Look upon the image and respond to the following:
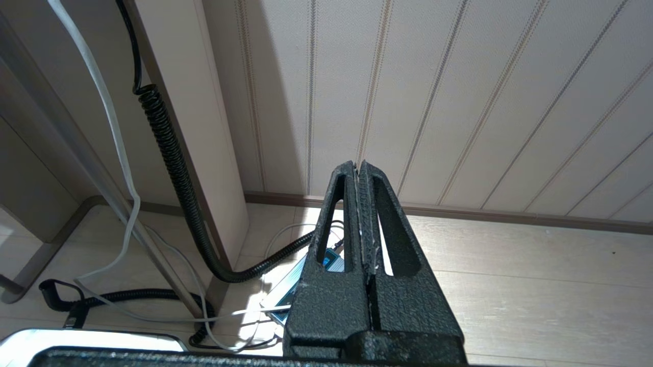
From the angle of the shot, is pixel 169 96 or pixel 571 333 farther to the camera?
pixel 571 333

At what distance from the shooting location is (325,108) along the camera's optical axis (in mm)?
692

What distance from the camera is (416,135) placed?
0.712 meters

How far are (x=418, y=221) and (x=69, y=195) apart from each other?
938 mm

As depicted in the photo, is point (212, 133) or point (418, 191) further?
point (418, 191)

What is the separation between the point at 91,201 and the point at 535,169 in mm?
1144

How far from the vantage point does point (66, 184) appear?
0.856 metres

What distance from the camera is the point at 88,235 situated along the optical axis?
844 millimetres

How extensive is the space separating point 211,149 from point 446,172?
0.529 metres

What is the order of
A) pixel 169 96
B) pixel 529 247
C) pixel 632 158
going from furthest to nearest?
pixel 529 247 → pixel 632 158 → pixel 169 96

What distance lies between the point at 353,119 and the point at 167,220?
22.64 inches

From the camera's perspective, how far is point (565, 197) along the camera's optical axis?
2.600 ft

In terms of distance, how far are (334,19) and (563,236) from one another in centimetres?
80.4

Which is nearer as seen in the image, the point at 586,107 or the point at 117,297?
the point at 586,107

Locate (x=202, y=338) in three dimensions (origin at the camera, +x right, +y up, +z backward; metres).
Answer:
(-0.259, -0.324, -0.684)

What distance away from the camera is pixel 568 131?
0.649 meters

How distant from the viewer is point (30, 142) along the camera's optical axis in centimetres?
74.8

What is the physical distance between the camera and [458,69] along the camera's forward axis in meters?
0.584

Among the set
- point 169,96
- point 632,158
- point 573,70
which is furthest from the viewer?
point 632,158

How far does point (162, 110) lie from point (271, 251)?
526mm

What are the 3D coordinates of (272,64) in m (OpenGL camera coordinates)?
(-0.104, 0.225, -0.626)

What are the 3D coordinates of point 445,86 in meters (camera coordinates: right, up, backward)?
(0.221, 0.181, -0.615)

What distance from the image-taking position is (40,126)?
736 millimetres
